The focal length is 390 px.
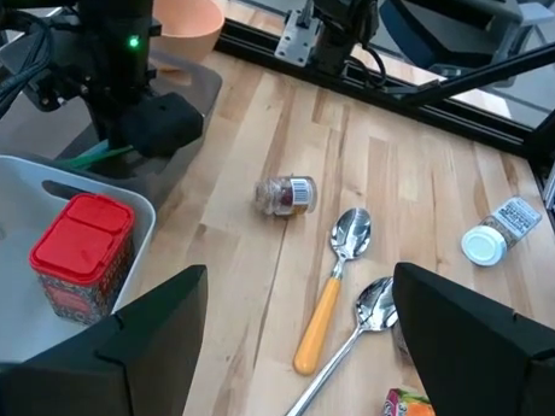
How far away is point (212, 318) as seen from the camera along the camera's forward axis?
33.5cm

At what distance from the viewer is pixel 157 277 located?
34.4cm

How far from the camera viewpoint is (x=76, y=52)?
0.927 feet

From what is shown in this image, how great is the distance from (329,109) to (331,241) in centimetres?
24.4

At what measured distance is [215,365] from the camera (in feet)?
1.021

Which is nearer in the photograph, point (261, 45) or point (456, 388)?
point (456, 388)

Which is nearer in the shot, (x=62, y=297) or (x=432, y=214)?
(x=62, y=297)

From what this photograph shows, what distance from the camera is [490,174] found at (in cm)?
59.2

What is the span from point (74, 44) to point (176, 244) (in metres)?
0.187

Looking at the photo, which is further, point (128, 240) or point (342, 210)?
point (342, 210)

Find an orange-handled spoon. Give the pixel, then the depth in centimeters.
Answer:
[331, 287], 37.7 centimeters

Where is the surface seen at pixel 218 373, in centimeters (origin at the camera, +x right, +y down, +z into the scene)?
(-4.7, 13.2, 30.9)

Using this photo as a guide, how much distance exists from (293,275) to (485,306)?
31.1 centimetres

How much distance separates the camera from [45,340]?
285mm

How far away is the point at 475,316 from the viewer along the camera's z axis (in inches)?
2.90

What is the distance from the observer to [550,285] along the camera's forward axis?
475 mm

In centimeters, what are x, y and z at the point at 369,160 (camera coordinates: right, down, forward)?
(12.4, -6.3, 53.2)

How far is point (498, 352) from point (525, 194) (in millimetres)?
615

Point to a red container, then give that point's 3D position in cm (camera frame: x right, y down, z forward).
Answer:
(83, 252), at (-12.6, 2.9, 24.9)
